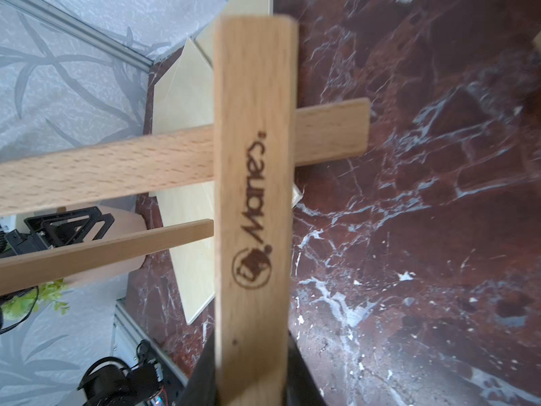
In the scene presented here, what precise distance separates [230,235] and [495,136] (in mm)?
275

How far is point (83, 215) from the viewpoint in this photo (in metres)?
0.298

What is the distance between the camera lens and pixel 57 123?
55.3 cm

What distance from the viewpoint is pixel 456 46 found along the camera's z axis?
0.246 meters

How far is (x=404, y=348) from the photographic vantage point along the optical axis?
253 millimetres

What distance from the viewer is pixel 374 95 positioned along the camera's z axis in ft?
0.942

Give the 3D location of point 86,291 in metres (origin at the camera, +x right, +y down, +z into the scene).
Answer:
(-0.567, 0.253, 0.645)

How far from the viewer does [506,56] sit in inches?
8.87

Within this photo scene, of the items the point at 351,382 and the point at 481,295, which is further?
the point at 351,382

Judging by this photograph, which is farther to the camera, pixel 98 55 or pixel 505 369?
pixel 98 55

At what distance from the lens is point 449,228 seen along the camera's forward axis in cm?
23.9

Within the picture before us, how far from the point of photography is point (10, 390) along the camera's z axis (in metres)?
0.529

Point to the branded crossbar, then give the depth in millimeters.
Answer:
(253, 210), 60 millimeters

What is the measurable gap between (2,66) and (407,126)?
82.2 cm

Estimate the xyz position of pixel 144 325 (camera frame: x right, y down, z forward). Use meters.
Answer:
(-0.347, 0.314, 0.589)

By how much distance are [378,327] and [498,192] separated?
16.7 cm

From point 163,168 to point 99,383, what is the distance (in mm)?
566

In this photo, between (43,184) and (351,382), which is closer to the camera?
(43,184)
